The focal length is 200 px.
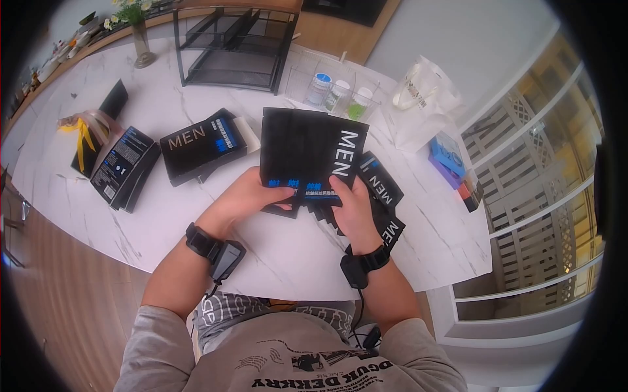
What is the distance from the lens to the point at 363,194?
1.113 ft

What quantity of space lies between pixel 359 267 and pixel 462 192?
0.582 m

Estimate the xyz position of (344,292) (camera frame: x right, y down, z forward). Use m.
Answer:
(0.085, 0.211, 0.372)

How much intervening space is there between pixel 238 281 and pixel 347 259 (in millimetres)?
205

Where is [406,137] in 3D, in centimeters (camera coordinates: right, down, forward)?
(32.0, -16.6, 54.9)

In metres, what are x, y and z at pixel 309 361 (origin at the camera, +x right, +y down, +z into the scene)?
(0.011, 0.284, 0.244)

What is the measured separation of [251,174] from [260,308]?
1.514 feet

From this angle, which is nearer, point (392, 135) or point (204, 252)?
point (204, 252)

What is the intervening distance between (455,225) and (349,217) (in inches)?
19.25

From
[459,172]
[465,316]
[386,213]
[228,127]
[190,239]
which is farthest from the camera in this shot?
[465,316]

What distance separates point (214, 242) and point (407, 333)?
0.373m

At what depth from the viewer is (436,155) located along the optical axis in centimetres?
57.7

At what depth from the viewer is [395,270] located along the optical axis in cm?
33.8

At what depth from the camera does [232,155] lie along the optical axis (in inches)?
14.40

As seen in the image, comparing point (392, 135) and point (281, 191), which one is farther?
point (392, 135)

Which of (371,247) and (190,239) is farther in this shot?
(371,247)

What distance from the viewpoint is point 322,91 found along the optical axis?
0.498 meters

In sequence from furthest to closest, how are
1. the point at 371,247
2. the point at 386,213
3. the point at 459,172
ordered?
the point at 459,172
the point at 386,213
the point at 371,247

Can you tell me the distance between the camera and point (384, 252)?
13.17 inches

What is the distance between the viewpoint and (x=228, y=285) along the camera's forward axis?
32.8cm

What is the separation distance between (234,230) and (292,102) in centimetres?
39.1

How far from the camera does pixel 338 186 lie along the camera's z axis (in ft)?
1.101

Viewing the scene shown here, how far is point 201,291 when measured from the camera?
0.282 meters
